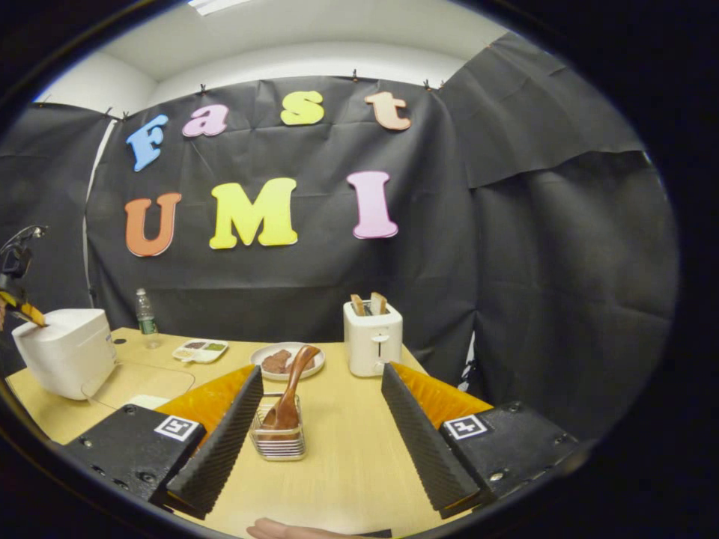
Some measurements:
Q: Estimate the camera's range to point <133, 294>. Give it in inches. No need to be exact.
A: About 28in from the camera.
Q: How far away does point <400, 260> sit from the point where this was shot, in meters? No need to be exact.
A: It's 0.92m away.
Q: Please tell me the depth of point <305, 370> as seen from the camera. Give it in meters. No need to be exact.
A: About 0.53m from the camera.
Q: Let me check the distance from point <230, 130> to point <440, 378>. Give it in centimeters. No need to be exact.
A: I'd say 163cm.
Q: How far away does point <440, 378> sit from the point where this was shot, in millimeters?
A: The depth is 992mm.
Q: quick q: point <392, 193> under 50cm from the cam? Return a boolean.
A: false
